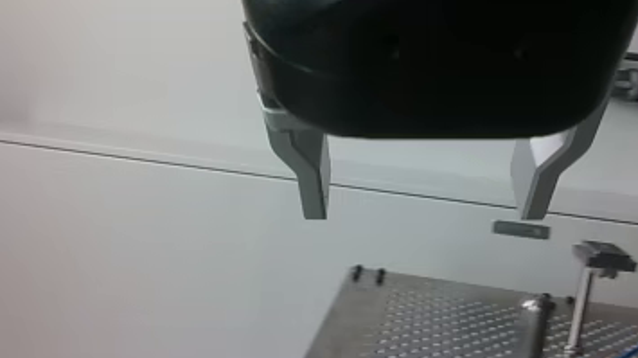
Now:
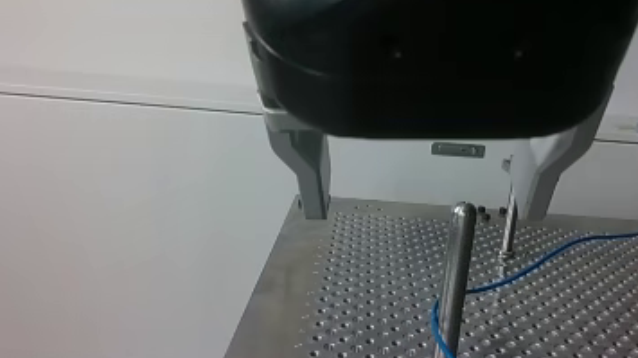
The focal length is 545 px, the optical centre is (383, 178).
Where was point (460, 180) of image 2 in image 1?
[522, 263]
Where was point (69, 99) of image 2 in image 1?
[144, 161]
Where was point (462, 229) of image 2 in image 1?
[535, 325]
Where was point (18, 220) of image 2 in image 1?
[84, 274]
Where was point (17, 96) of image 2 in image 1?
[97, 155]
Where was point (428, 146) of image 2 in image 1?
[488, 223]
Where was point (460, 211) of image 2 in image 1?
[534, 306]
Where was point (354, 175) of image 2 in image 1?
[411, 250]
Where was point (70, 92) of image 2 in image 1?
[147, 154]
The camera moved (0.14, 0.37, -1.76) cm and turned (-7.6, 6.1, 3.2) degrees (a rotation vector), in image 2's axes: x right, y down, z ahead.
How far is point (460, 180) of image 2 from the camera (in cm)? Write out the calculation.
Match in image 1: (522, 263)
Lens distortion: small
Corrected for the turn = (522, 263) rotated by (7.6, -6.1, -3.2) degrees = (463, 183)
Disparity in x = 463 − 460 = 3 px, too small to triangulate
Depth ≈ 116.9 cm
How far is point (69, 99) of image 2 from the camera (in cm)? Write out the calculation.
Match in image 1: (144, 161)
Lens distortion: small
Corrected for the turn = (144, 161) rotated by (7.6, -6.1, -3.2) degrees = (65, 101)
Disparity in x = 65 − 69 = -4 px, too small to triangulate
Depth ≈ 115.4 cm
